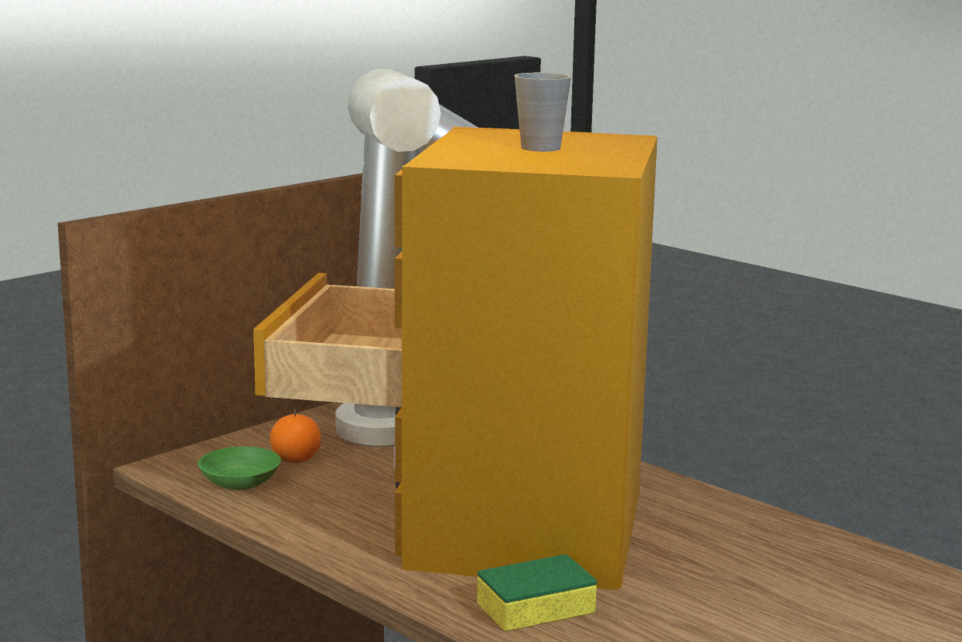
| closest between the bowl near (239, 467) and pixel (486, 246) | pixel (486, 246) |
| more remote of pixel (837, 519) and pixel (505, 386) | pixel (837, 519) |
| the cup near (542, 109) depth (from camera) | 1.7 m |
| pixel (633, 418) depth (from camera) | 1.7 m |
